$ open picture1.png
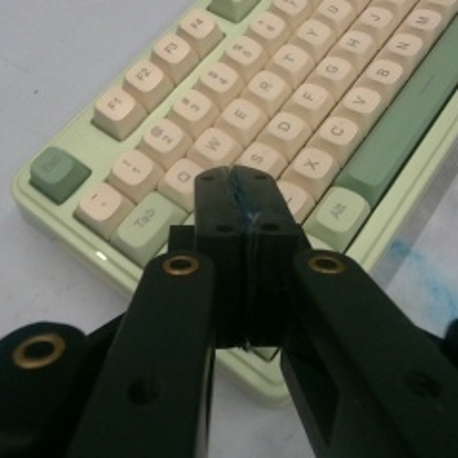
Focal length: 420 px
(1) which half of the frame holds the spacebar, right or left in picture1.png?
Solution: right
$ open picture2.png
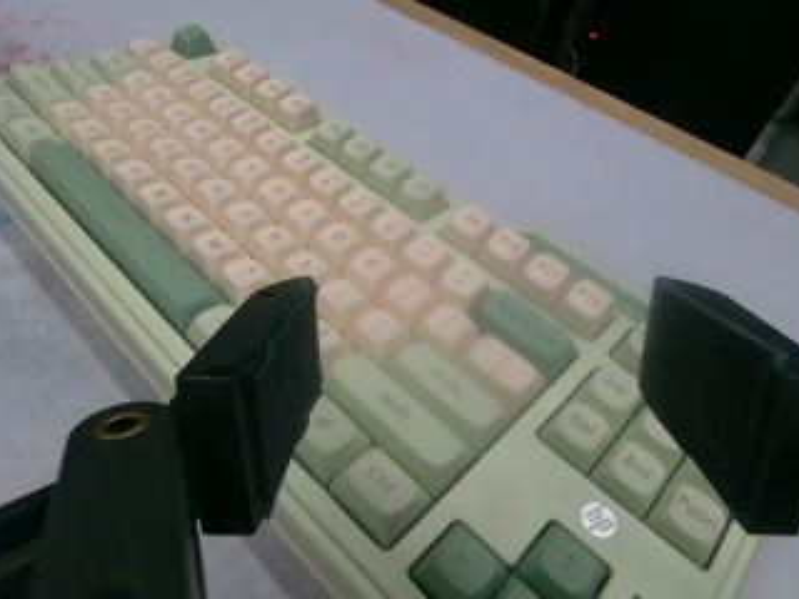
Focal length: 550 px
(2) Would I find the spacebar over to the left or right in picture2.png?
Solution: left
